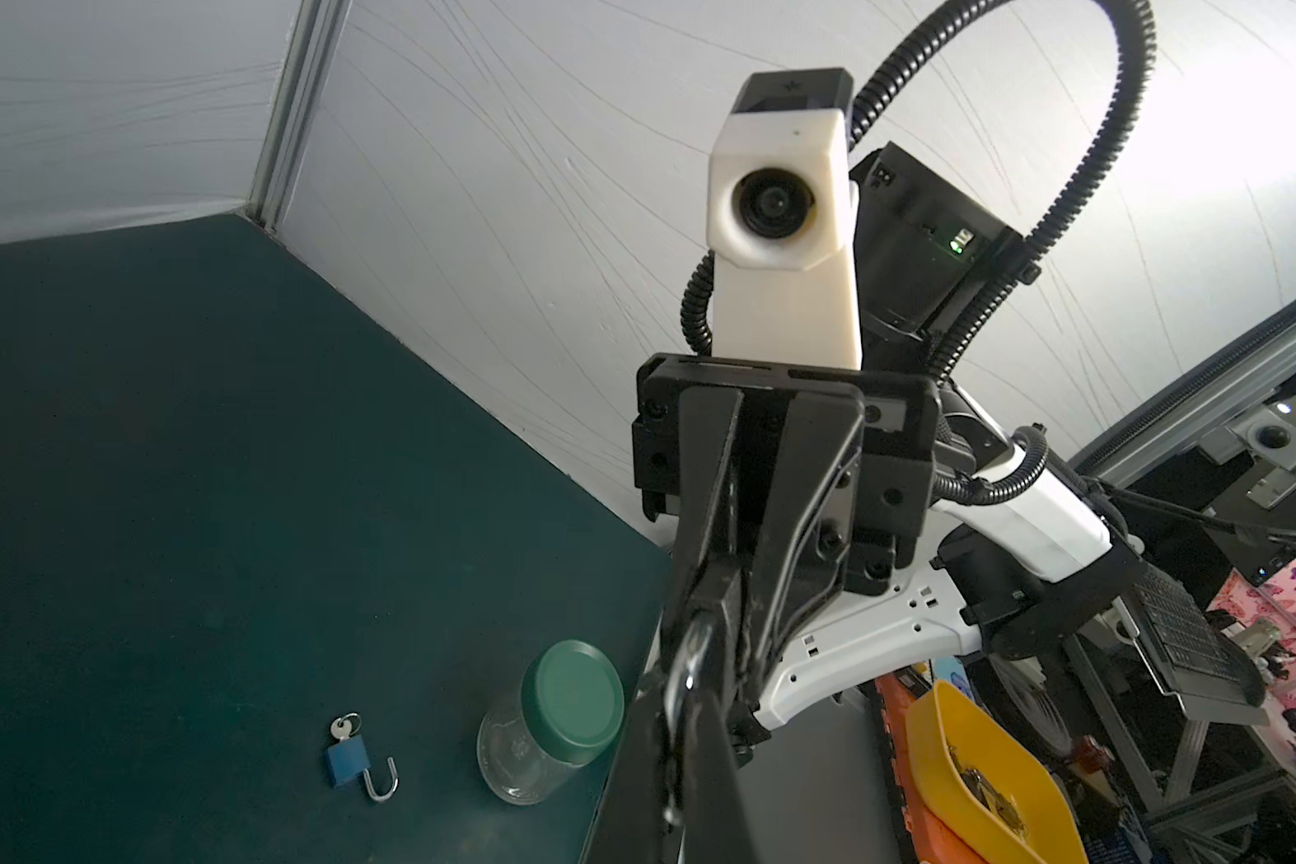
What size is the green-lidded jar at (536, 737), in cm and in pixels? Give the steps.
Physical size ≈ 13.6 cm
Endpoints: (489, 785), (611, 663)
Size in pixels = √((611 - 489)² + (785 - 663)²) = 173 px
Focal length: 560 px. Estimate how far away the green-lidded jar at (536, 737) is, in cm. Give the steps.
Depth = focal length × physical size / size in pixels = 560 × 13.6 / 173 = 44.0 cm
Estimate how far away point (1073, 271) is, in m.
0.585
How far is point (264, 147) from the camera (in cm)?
71.3
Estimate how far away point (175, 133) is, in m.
0.600
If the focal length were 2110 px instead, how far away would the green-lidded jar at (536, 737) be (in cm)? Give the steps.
Depth = focal length × physical size / size in pixels = 2110 × 13.6 / 173 = 165.9 cm
